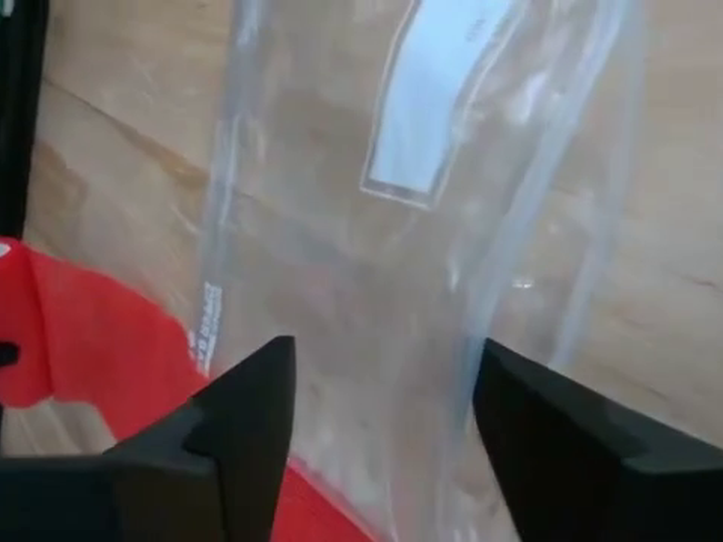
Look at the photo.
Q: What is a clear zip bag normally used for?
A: It is used to store food or small items and keep them sealed.
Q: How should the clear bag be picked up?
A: pinch a loose edge or fold gently
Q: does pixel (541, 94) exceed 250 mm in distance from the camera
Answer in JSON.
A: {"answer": false}
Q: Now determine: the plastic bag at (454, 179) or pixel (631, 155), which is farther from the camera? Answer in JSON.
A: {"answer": "plastic bag at (454, 179)"}
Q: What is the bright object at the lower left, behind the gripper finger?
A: something red with a smooth surface
